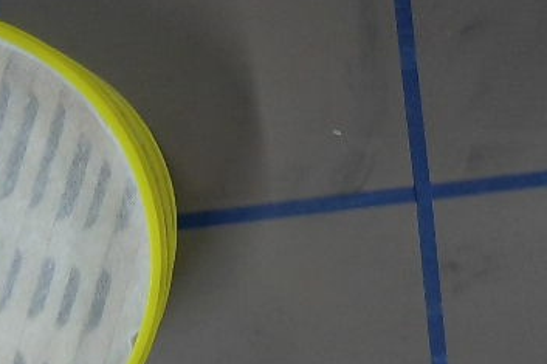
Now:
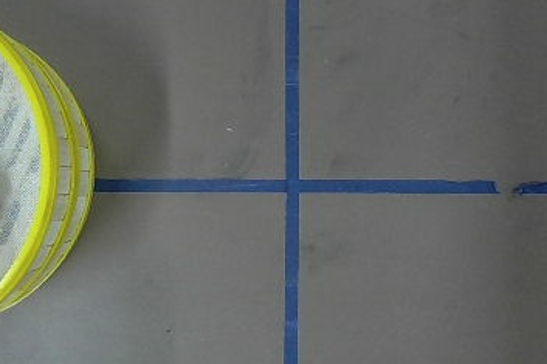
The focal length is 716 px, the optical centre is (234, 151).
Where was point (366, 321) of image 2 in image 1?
[527, 345]
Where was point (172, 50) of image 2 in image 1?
[255, 40]
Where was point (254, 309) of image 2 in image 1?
[392, 348]
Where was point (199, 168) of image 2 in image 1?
[305, 184]
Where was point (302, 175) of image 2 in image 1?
[434, 178]
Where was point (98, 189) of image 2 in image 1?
[181, 227]
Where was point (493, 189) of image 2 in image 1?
out of view
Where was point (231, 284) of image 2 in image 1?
[361, 322]
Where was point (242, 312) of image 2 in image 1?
[377, 353]
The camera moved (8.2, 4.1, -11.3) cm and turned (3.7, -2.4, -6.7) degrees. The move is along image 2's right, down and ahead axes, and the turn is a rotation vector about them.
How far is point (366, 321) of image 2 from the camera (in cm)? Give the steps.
In image 1: (527, 345)
Lens distortion: small
Corrected for the turn = (527, 345) rotated by (-3.7, 2.4, 6.7) degrees = (541, 436)
Shift in x = 541 − 366 = 175 px
Pixels from centre = 541 − 234 = 307 px
Depth = (focal length × move right − pixels from centre × move ahead) ÷ shift = (716 × 8.2 − 307 × (-11.3)) ÷ 175 = (5871.2 − (-3469.1)) ÷ 175 = 9340.3 ÷ 175 = 53.4 cm
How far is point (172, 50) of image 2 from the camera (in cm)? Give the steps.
In image 1: (255, 40)
Lens distortion: small
Corrected for the turn = (255, 40) rotated by (-3.7, 2.4, 6.7) degrees = (295, 92)
Shift in x = 295 − 172 = 123 px
Pixels from centre = 295 − 234 = 61 px
Depth = (focal length × move right − pixels from centre × move ahead) ÷ shift = (716 × 8.2 − 61 × (-11.3)) ÷ 123 = (5871.2 − (-689.3)) ÷ 123 = 6560.5 ÷ 123 = 53.3 cm
